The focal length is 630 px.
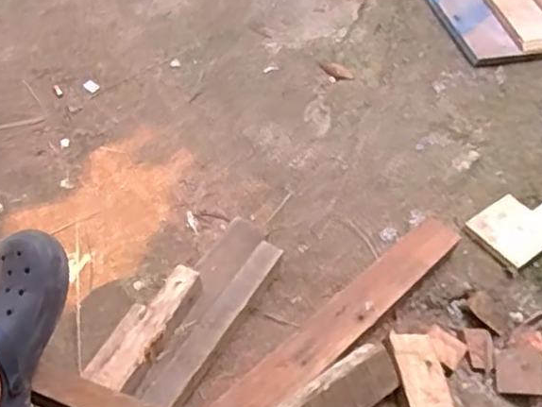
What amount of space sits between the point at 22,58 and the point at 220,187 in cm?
51.3

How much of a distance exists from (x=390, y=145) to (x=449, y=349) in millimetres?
377

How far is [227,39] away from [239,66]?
83mm

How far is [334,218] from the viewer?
110.5 cm

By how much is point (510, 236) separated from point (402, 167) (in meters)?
0.200

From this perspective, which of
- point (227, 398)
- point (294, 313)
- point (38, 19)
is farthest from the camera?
point (38, 19)

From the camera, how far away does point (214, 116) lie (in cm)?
119.6

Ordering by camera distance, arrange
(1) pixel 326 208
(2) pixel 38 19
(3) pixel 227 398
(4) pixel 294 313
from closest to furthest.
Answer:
(3) pixel 227 398 < (4) pixel 294 313 < (1) pixel 326 208 < (2) pixel 38 19

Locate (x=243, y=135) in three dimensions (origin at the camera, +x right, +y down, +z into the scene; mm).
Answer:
(-54, -126, 1178)

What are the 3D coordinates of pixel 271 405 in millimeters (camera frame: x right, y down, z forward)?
(-4, 263, 862)

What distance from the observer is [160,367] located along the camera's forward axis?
2.816ft

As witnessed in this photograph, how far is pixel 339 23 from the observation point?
4.660ft

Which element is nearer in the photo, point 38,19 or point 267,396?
point 267,396

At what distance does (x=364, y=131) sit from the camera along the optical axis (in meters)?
1.216

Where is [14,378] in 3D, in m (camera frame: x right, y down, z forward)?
(-0.286, 0.196, 0.681)

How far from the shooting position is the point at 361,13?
4.700 ft

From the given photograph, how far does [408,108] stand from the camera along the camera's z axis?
4.162ft

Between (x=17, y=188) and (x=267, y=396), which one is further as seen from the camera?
(x=17, y=188)

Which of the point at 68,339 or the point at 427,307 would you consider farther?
the point at 427,307

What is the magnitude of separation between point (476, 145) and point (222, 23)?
0.557m

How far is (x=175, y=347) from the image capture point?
0.871 m

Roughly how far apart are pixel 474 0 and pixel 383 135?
46.0cm

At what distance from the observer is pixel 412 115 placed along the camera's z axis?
126.1cm
